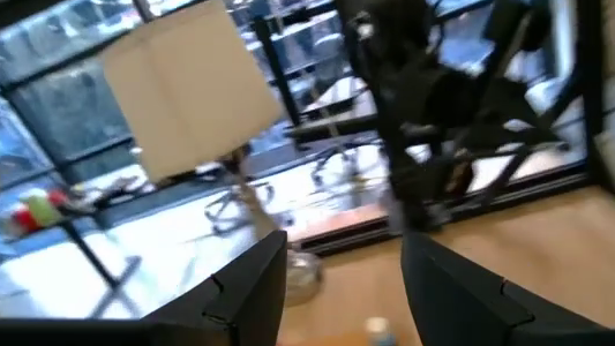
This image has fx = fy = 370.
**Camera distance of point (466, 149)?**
Looks like 34.4 centimeters.

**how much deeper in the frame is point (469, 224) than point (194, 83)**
Something like 23.6 centimeters.

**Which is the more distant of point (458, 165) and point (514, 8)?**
Probably point (458, 165).

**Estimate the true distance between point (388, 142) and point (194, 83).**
It's about 38.5 centimeters.

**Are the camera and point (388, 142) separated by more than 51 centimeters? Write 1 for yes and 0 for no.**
1

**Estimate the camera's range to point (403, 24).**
I'd say 36.8 centimeters.

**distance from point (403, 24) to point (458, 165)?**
Best guess: 14.8 centimeters.

